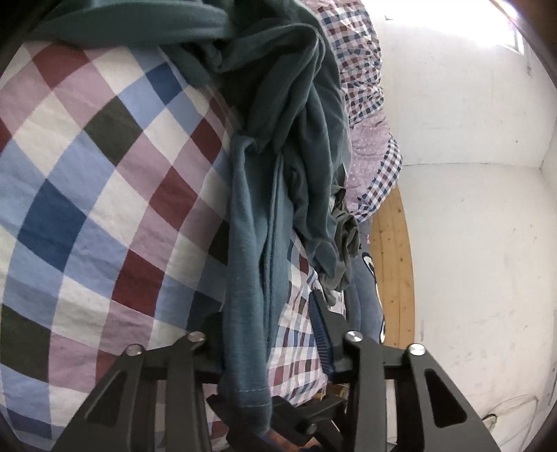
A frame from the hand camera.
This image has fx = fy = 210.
Say the depth of pixel (x=370, y=77). (in cm)
62.8 cm
camera to pixel (x=331, y=266) distance pls
(in cm)
40.4 cm
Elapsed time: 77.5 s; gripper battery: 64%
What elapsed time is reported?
77.5 s
What's the distance from my viewpoint to the wooden floor strip located at (x=393, y=264)? (in cm)
113.3 cm
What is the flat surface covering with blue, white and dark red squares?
It is a checkered cloth, apparently a bedsheet or blanket.
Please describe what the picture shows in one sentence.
A wide-angle view shows a black gripper holding a length of dark grey-green fabric over a checkered cloth surface, with white walls in the background.
With pixel (x=252, y=330) as zero, what's the depth of pixel (x=356, y=132)? (in cm)
72.6 cm
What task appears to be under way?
Handling or arranging a piece of fabric.
